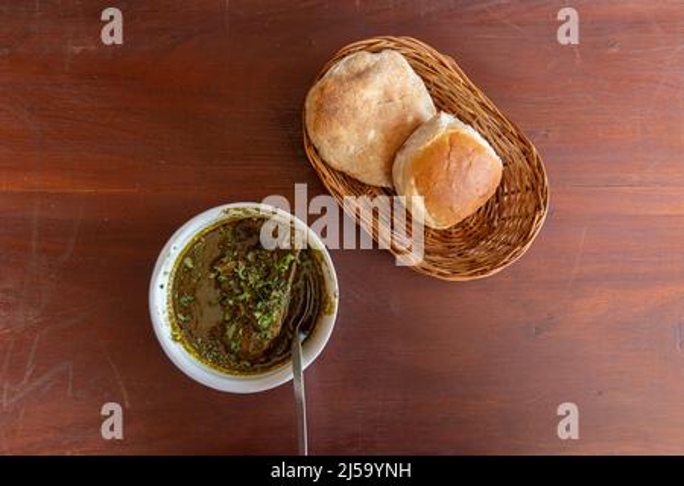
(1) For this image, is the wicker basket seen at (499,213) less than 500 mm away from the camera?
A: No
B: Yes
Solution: A
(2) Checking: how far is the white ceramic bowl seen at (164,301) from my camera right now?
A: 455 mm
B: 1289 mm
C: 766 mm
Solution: C
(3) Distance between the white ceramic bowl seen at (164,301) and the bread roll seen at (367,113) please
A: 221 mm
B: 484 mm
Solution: A
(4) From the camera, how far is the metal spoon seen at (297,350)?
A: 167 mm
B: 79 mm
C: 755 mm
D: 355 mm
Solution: C
